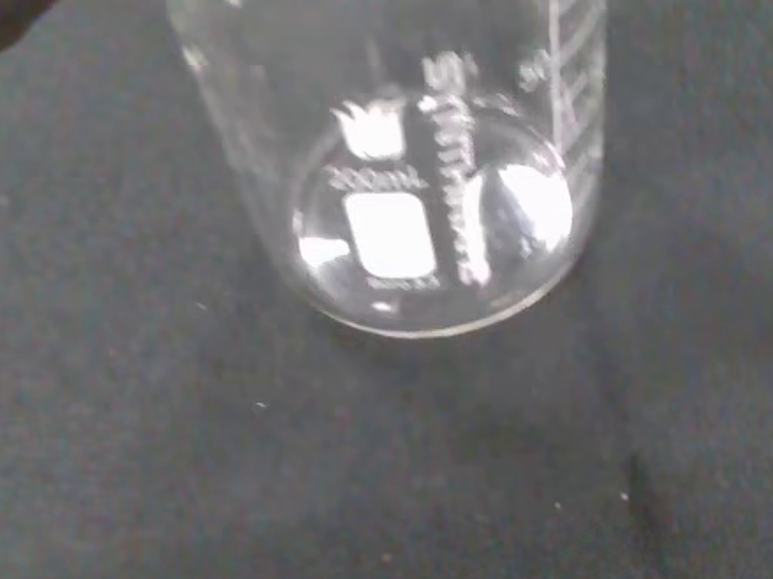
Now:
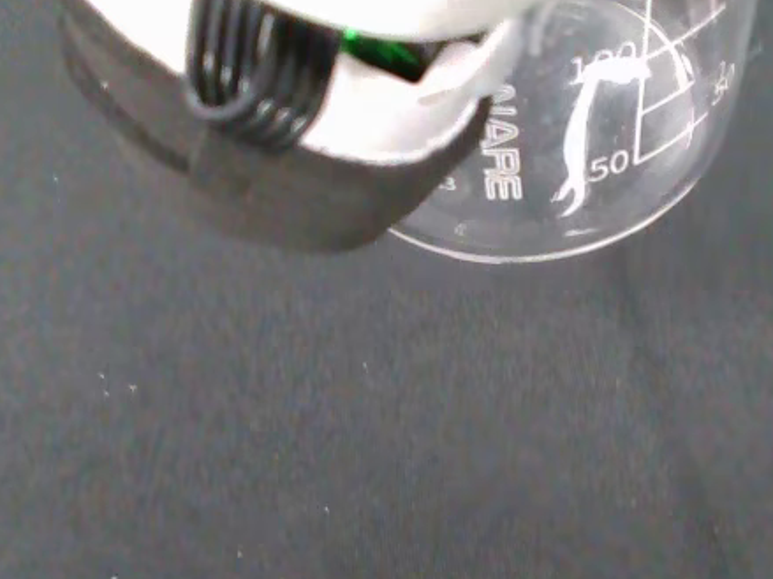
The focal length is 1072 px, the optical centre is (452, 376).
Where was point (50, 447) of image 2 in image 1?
out of view
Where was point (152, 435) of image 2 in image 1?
[16, 242]
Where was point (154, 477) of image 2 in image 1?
[18, 282]
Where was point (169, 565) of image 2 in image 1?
[33, 365]
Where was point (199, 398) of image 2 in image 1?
[66, 204]
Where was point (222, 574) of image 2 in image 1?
[87, 371]
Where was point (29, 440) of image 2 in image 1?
out of view
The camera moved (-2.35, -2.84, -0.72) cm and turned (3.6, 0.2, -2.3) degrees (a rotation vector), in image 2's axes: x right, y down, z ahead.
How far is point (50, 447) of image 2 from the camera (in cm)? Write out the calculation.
Match in image 1: out of view, so can't triangulate
Estimated depth ≈ 22.0 cm
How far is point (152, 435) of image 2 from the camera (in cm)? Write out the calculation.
Match in image 1: (16, 242)
Lens distortion: small
Corrected for the turn = (16, 242) rotated by (-3.6, -0.2, 2.3) degrees = (19, 292)
Disparity in y = 292 - 435 = -143 px
Pixels from centre = 292 - 376 = -84 px
Depth = (focal length · move down - pixels from centre · move ahead) / disparity = (1072 · (-2.84) - (-84) · (-0.72)) / (-143) = (-3044.48 - 60.48) / (-143) = -3104.96 / (-143) = 21.7 cm
